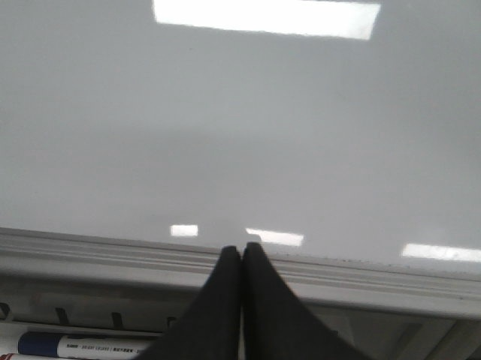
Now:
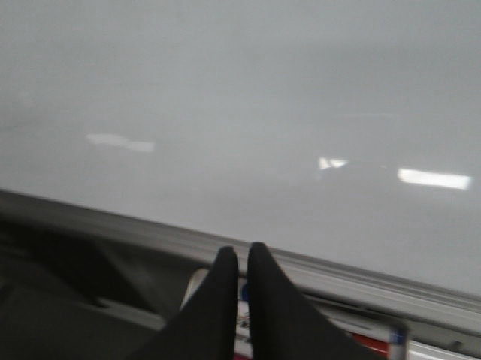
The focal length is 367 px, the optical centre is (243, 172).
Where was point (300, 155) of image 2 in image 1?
[78, 110]
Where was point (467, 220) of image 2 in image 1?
[260, 177]
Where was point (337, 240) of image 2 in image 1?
[125, 213]
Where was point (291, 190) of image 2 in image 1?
[68, 154]
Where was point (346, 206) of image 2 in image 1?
[136, 171]
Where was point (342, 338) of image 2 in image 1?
on the gripper
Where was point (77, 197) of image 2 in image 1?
out of view
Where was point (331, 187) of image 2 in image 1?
[117, 149]
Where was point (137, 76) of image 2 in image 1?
out of view
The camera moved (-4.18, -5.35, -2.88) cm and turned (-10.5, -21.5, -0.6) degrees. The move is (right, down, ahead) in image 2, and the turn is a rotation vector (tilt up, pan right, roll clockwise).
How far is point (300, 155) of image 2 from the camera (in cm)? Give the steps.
Match in image 1: (78, 110)
Lens distortion: small
With the camera's turn undone = (78, 110) rotated by (10.5, 21.5, 0.6) degrees = (223, 45)
Shift in y = 45 - 155 = -110 px
Pixels from centre = 45 - 172 = -127 px
Depth = (focal length × move down - pixels from centre × move ahead) / shift = (367 × (-5.35) - (-127) × (-2.88)) / (-110) = (-1963.45 - 365.76) / (-110) = -2329.21 / (-110) = 21.2 cm
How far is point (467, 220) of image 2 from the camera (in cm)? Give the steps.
Match in image 1: (260, 177)
Lens distortion: small
With the camera's turn undone = (260, 177) rotated by (10.5, 21.5, 0.6) degrees = (410, 106)
Shift in y = 106 - 220 = -114 px
Pixels from centre = 106 - 172 = -66 px
Depth = (focal length × move down - pixels from centre × move ahead) / shift = (367 × (-5.35) - (-66) × (-2.88)) / (-114) = (-1963.45 - 190.08) / (-114) = -2153.53 / (-114) = 18.9 cm
